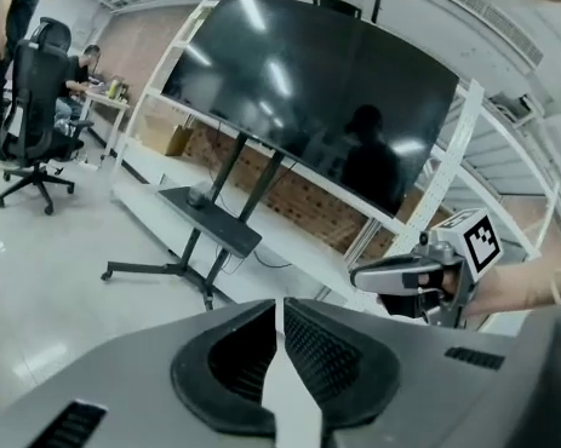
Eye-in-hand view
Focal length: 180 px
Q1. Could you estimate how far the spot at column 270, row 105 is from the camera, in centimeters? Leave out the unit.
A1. 62.2

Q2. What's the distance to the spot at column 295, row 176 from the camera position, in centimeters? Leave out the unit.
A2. 149.9

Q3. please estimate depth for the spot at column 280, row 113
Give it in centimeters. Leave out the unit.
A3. 62.1

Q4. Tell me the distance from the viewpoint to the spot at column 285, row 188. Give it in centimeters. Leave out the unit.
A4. 153.2

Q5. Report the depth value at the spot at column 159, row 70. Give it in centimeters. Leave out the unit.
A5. 94.3

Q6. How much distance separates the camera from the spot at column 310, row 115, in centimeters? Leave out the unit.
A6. 60.1

